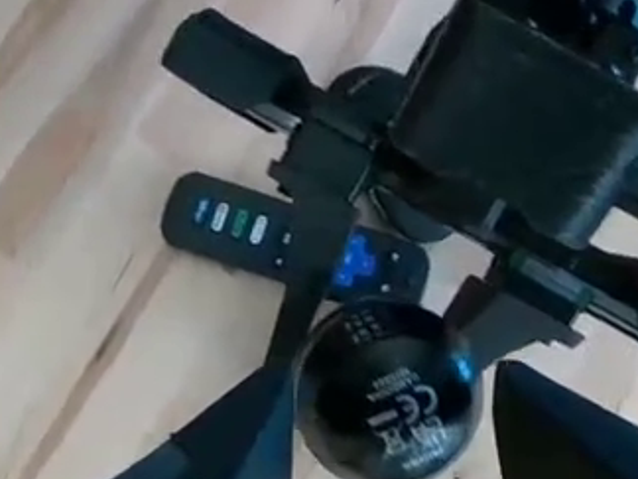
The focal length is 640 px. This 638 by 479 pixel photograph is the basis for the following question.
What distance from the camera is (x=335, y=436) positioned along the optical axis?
0.122m

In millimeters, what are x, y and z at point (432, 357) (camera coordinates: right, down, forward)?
(22, 23, 121)

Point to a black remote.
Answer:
[292, 243]

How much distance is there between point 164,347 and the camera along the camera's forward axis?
32.6 cm

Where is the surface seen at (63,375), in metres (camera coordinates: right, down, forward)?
(-0.127, 0.068, 0.319)

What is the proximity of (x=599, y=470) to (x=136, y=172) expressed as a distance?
1.033 ft

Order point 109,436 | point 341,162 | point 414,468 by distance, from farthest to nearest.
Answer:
point 109,436
point 341,162
point 414,468

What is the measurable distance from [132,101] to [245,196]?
0.088 meters

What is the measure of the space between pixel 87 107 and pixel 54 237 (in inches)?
2.91

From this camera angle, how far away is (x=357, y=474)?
125 mm

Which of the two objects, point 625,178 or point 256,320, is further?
point 256,320

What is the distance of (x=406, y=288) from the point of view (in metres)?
0.330

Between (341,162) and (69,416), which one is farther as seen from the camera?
(69,416)

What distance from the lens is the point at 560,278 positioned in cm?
18.4

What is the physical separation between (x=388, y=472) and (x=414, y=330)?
0.093 ft

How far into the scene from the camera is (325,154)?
182 mm

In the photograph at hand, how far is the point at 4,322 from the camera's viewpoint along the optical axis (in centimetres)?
32.3

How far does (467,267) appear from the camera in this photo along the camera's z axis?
34.6 cm
